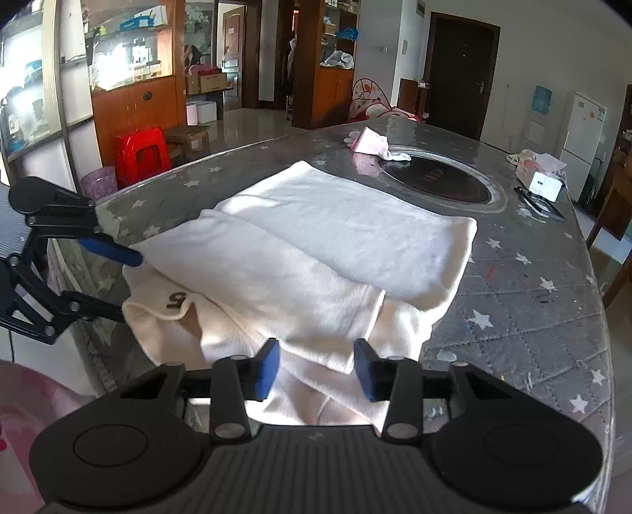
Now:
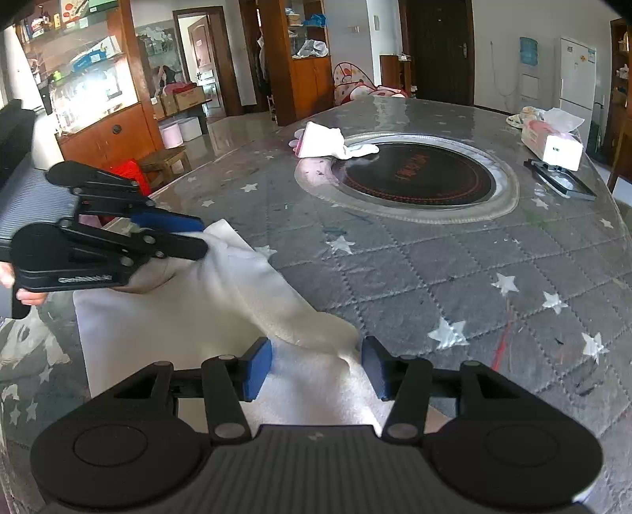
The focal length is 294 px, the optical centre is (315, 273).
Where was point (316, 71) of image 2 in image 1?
[338, 82]
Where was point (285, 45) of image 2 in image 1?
[315, 51]
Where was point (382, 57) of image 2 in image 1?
[403, 81]
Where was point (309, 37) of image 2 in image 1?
[338, 48]
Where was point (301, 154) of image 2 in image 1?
[357, 149]
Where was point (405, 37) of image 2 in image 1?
[428, 65]
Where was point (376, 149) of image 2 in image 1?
[409, 158]
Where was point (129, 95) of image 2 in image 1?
[165, 66]
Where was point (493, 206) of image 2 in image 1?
[488, 208]
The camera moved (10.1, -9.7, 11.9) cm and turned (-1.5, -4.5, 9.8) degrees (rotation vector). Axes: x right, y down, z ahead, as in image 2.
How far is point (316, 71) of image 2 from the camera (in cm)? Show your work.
Match in image 1: (338, 82)
Lens distortion: too large to triangulate
Depth ≈ 298.3 cm
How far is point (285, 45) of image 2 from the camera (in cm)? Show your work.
Match in image 1: (315, 51)
Lens distortion: too large to triangulate
Depth ≈ 249.2 cm
